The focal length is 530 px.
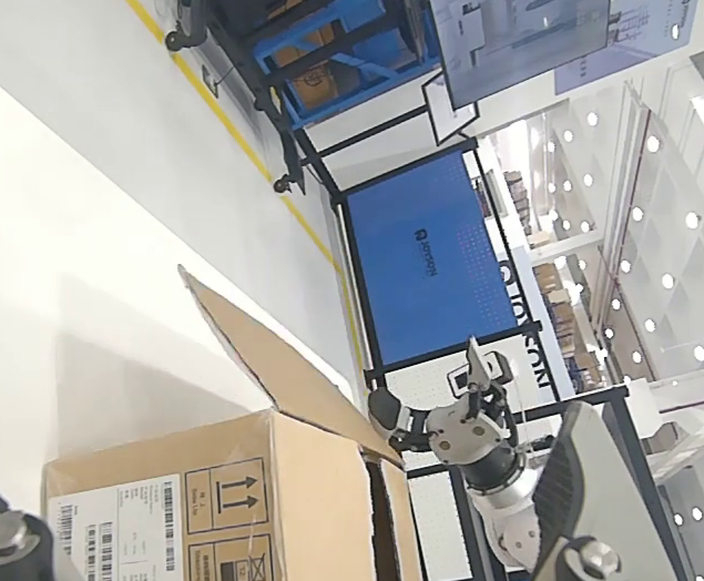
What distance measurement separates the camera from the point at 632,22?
352.3cm

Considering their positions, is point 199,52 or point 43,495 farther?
point 199,52

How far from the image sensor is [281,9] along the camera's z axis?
9.310 feet

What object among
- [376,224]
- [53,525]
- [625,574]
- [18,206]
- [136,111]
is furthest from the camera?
[376,224]

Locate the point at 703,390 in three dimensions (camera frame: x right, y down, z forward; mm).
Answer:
(3197, 900, 4884)

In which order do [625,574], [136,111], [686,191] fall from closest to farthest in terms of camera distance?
[625,574] < [136,111] < [686,191]

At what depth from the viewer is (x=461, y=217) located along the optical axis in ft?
12.75

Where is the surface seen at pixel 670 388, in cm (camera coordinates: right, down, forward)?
(295.8, 90.2, 499.7)

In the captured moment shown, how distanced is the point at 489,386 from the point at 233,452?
0.32 m

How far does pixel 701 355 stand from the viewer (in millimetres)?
5306

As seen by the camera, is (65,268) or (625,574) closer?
(625,574)

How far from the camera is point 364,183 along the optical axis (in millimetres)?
4288

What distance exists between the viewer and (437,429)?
529 millimetres

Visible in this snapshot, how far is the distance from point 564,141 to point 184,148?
4410 millimetres

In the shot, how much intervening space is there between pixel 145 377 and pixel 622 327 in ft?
19.80

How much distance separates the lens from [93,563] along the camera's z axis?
0.25m

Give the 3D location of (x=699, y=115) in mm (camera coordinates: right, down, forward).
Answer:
(2834, -1415, 4733)

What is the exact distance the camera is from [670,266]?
550.6 centimetres

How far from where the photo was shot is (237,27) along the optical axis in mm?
2713

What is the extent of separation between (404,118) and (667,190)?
3.00 metres

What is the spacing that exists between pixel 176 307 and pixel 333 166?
12.171 feet

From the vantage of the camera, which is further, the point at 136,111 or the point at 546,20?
the point at 546,20

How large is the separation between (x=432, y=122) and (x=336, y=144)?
0.76m
